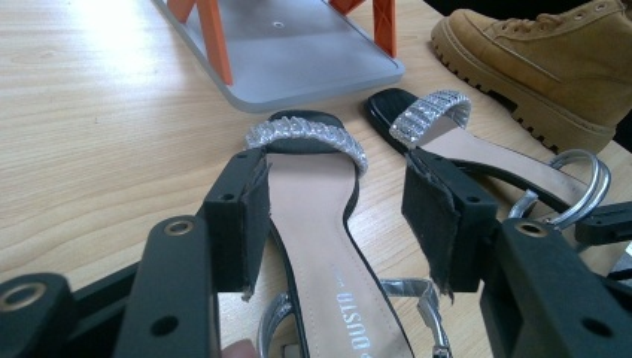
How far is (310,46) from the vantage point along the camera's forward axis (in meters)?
0.385

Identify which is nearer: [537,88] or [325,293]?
[325,293]

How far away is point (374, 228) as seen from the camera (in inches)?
9.90

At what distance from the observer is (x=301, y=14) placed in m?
0.434

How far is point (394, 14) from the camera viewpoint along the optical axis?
0.403 meters

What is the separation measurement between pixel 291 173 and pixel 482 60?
0.354m

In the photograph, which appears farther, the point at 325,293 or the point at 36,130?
the point at 36,130

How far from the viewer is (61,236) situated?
18.5 centimetres

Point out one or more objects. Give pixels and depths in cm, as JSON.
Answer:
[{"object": "insole", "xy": [321, 246], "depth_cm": 18.7}]

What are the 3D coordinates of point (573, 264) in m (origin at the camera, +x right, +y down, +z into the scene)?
(0.049, 0.016, 0.061)

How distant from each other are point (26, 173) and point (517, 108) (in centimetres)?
51.6

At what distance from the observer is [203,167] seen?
24.3 cm

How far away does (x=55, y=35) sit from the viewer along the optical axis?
28.8 centimetres

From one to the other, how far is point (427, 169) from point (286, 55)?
11.82 inches

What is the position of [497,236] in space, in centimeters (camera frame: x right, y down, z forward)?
(4.3, 1.4, 7.6)

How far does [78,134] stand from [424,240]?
0.247m

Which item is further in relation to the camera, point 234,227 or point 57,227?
point 57,227

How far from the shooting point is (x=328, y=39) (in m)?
0.411
